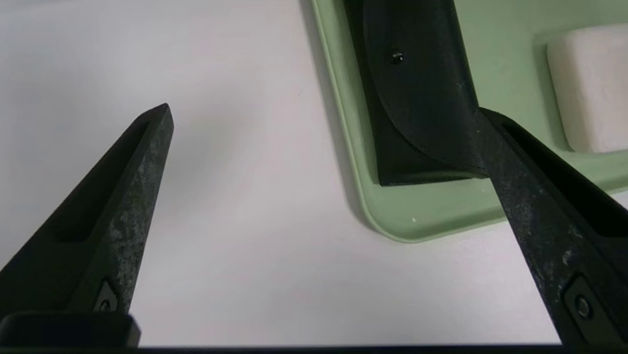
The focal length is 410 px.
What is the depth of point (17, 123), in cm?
28.1
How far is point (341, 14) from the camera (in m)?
0.295
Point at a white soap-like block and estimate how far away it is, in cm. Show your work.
Position in the image: (600, 57)
Endpoints: (595, 26), (624, 149)
Apparent size = sqrt((624 - 595)^2 + (149 - 26)^2) = 126 px
True size ≈ 8.4 cm
Depth = focal length * true size / apparent size = 410 * 8.4 / 126 = 27.3 cm
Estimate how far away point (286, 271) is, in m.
0.274
